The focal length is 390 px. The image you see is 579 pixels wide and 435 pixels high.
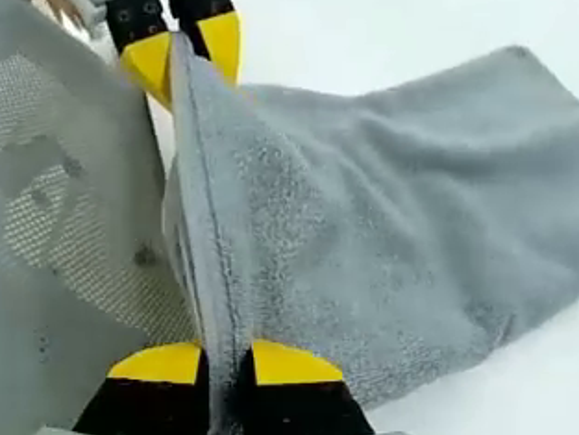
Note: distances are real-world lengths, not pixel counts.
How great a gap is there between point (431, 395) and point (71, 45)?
363mm

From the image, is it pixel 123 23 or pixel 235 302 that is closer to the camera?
pixel 235 302

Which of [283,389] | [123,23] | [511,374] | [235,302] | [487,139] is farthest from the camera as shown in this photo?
[487,139]

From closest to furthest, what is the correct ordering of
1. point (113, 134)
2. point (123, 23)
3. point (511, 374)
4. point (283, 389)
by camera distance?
point (283, 389), point (123, 23), point (511, 374), point (113, 134)

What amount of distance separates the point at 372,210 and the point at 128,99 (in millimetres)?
232

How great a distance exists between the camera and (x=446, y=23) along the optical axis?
0.339 meters

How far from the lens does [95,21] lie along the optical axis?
0.143 meters

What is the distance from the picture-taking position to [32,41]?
0.226 metres

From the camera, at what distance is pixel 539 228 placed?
20.8 cm

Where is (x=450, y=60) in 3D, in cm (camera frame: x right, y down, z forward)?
(15.0, -13.3, 31.1)

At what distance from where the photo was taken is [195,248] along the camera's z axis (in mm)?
121

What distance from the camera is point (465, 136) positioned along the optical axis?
0.244 m

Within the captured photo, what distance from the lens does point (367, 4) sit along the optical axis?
0.365m

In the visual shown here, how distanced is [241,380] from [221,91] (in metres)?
0.114

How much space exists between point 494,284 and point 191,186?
17.0cm

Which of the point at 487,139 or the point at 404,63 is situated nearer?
the point at 487,139

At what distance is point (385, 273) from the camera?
202 mm

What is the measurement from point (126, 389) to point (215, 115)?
10.9 cm

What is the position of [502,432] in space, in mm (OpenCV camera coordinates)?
(125, 122, 172)

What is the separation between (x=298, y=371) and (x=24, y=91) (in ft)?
0.819

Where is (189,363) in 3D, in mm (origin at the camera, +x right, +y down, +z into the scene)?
(-24, 38, 94)

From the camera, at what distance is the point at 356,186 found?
0.223 metres

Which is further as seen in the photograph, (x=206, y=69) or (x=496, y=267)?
(x=496, y=267)
